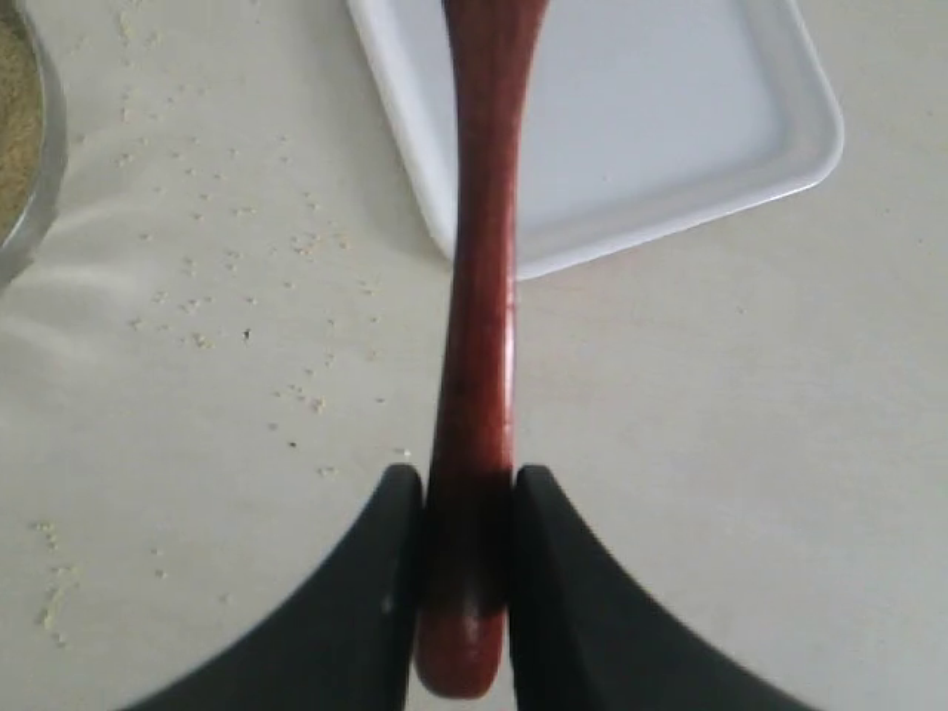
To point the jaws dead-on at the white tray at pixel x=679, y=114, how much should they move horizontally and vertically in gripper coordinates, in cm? right: 9.5 centimeters and up: 4.5 centimeters
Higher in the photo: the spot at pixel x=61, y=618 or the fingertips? the fingertips
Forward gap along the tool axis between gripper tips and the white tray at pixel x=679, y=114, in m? ~0.233 meters
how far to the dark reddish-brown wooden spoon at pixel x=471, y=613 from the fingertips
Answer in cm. ~2.2 centimeters
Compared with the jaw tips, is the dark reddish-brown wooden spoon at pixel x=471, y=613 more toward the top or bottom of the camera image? bottom
